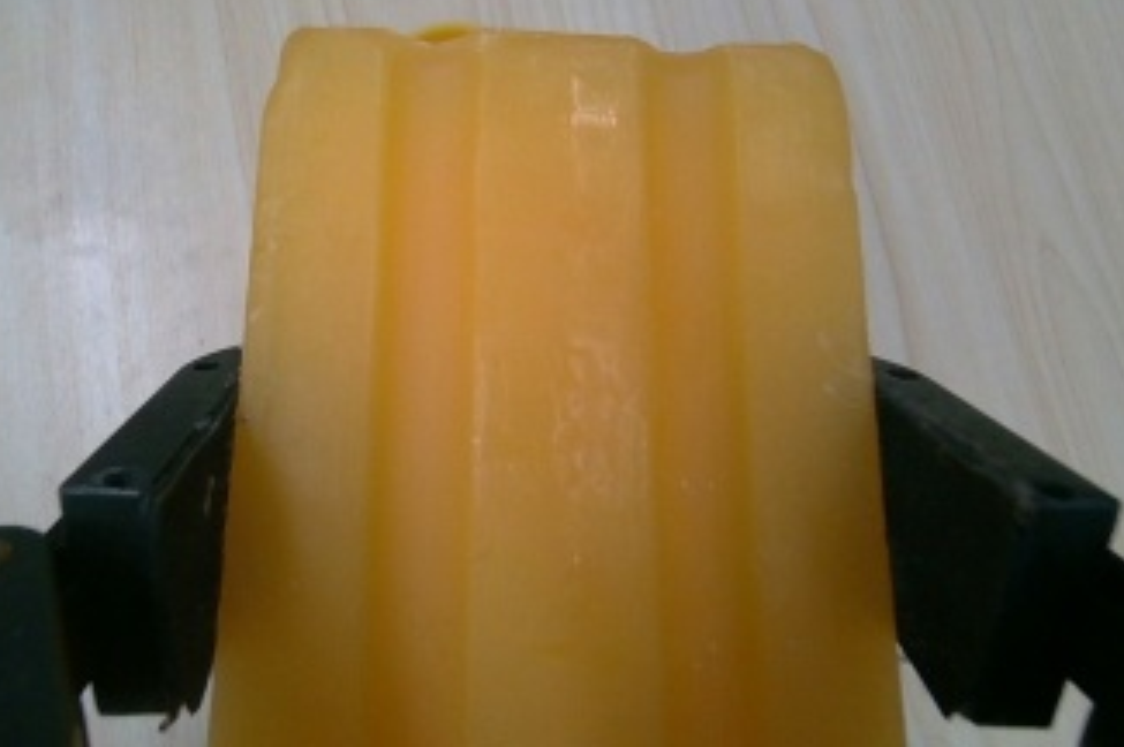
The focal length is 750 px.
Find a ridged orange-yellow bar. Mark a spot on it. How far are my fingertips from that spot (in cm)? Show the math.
Where the fingertips would meet: at (525, 375), depth ≈ 11.2 cm
Ridged orange-yellow bar: at (555, 523), depth ≈ 7.3 cm
Forward = object depth − fingertip depth = 7.3 − 11.2 = -3.9 cm
Right of the fingertips ≈ 0.0 cm
Down from the fingertips ≈ 1.2 cm
Total distance = √(forward² + right² + down²) = √((-3.9)² + 0.0² + 1.2²) = 4.1 cm
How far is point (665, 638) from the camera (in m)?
0.073
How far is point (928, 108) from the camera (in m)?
0.234
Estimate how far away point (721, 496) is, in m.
0.075
